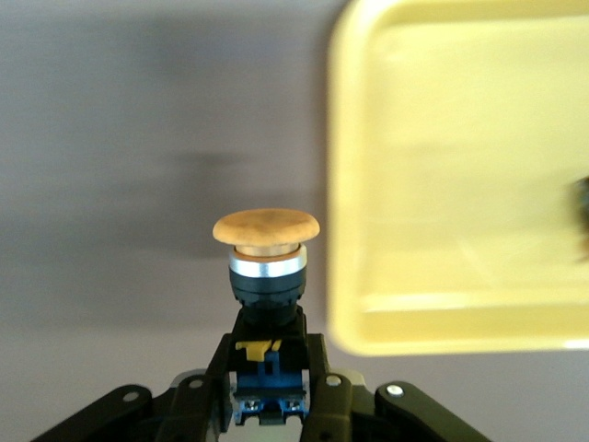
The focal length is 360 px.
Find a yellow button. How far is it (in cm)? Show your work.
Position in the image: (267, 242)
Edges: (214, 227), (319, 230)
Size in pixels = √((319 − 214)² + (230 − 227)²) = 105 px
Real size ≈ 3.7 cm
Distance from the camera = focal length × real size ÷ size in pixels = 360 × 3.7 ÷ 105 = 12.7 cm
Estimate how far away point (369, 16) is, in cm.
17.3
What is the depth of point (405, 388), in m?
0.108
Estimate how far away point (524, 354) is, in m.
0.338
